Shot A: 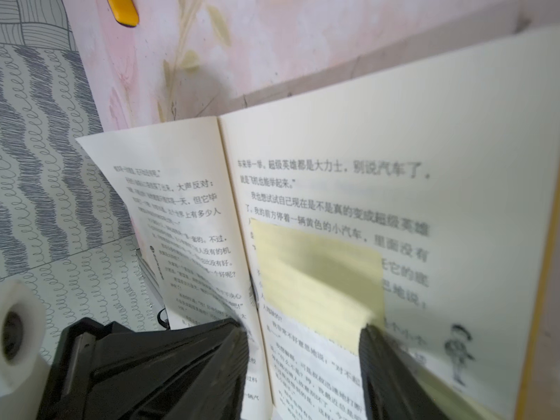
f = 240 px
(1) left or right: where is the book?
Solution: Right
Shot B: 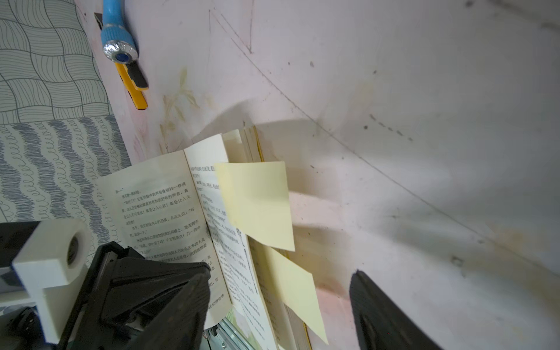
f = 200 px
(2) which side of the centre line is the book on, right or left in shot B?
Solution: Left
